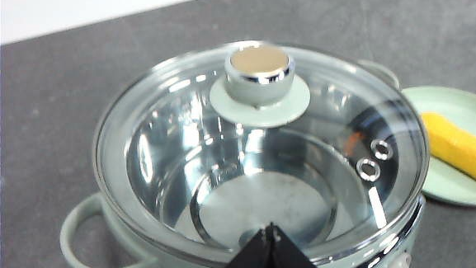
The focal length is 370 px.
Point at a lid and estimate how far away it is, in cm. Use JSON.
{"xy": [190, 181], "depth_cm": 34.3}
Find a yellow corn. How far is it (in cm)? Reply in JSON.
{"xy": [454, 145], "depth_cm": 42.1}
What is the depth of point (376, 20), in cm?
71.9
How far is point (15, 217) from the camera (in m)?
0.393
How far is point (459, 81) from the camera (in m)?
0.574
